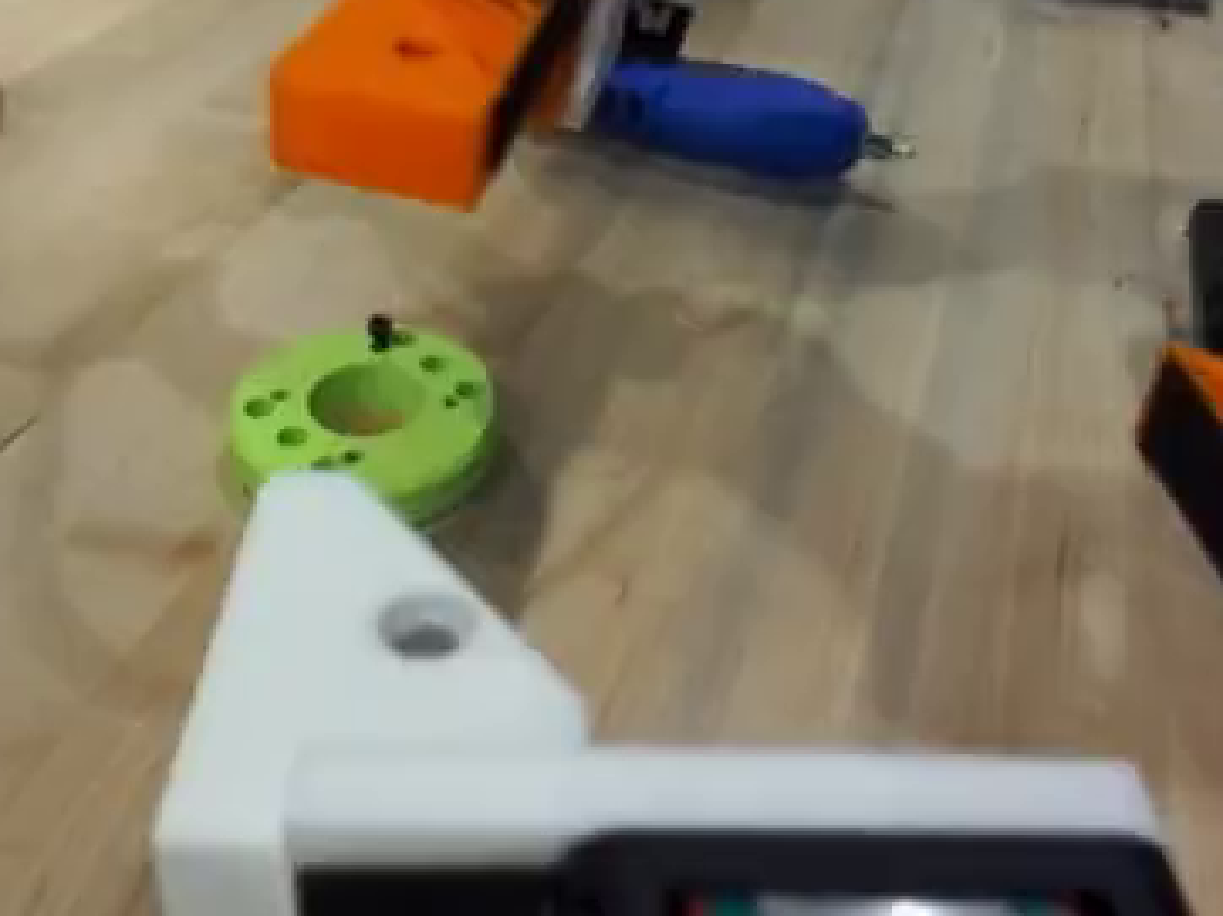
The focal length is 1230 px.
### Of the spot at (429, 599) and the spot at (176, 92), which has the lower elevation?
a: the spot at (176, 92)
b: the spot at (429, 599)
a: the spot at (176, 92)

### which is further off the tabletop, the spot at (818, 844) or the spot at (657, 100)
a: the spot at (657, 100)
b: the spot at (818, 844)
b: the spot at (818, 844)

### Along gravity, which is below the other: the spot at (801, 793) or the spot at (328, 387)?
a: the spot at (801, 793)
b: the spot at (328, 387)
b: the spot at (328, 387)

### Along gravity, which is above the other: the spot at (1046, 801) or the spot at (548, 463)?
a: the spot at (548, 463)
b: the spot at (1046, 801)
b: the spot at (1046, 801)

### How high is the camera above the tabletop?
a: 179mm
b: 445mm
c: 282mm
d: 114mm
c: 282mm

